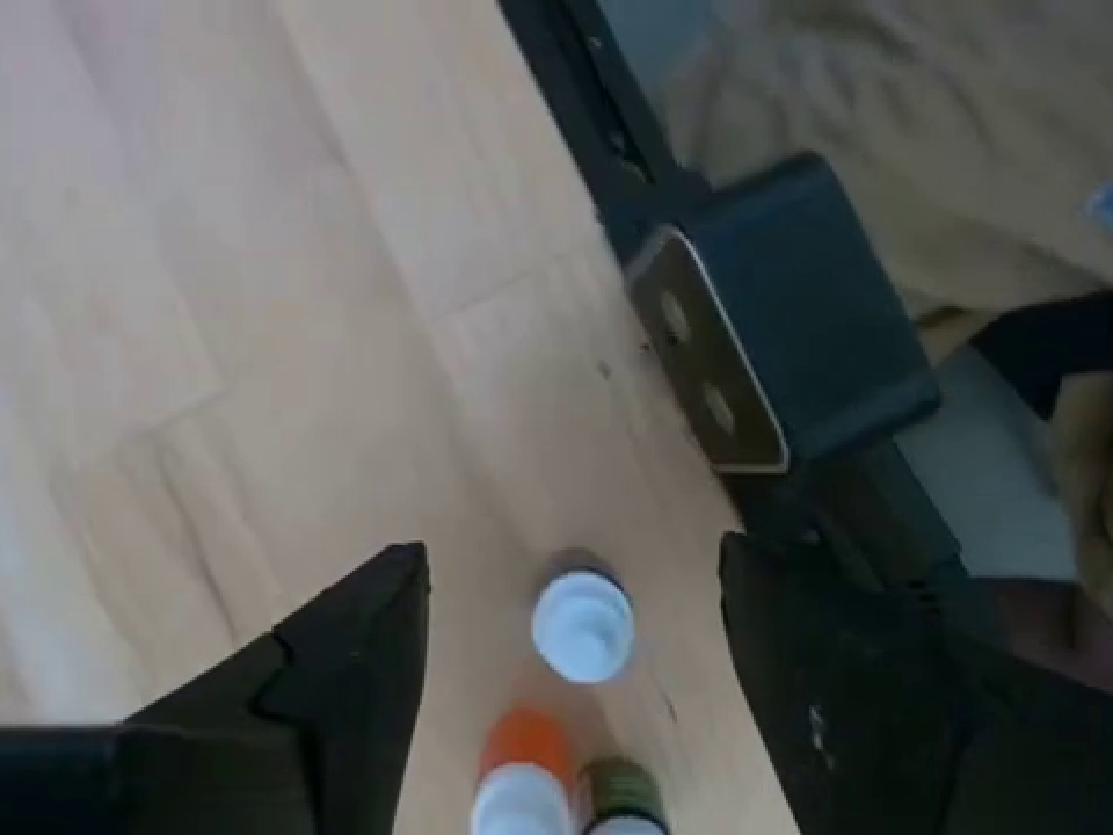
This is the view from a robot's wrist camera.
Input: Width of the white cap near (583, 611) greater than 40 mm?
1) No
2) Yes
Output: 1
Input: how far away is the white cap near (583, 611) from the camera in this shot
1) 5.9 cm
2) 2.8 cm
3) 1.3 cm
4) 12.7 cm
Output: 4
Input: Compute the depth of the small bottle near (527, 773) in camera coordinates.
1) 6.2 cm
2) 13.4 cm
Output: 2
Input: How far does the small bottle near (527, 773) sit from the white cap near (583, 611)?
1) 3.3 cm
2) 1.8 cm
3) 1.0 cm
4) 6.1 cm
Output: 1
